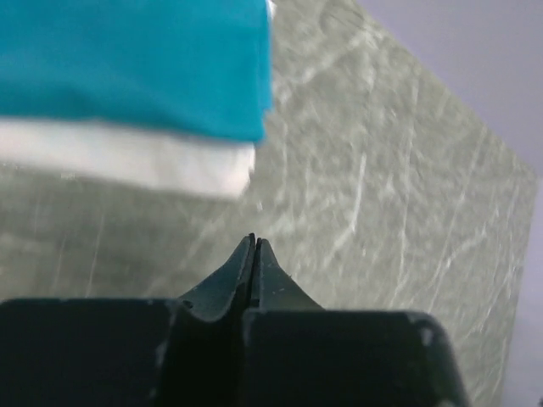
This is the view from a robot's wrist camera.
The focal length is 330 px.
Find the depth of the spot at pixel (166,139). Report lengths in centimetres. I'd say 26.2 centimetres.
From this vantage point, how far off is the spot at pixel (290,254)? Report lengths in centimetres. 36.7 centimetres or so.
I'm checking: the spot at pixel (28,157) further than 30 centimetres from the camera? no
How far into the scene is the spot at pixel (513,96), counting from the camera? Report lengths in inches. Approximately 20.4 inches.
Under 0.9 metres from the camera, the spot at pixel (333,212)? yes
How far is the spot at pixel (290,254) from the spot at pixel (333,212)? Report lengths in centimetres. Best guess: 7.9 centimetres.
